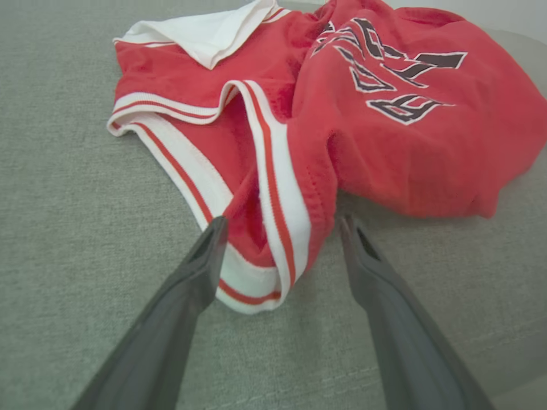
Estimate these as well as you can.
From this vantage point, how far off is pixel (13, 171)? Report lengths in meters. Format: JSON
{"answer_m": 0.144}
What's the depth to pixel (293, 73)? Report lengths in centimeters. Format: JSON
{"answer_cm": 19.2}
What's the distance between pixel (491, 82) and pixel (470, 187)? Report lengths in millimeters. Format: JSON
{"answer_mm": 102}
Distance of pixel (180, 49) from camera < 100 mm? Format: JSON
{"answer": false}
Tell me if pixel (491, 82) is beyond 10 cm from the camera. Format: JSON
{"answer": true}
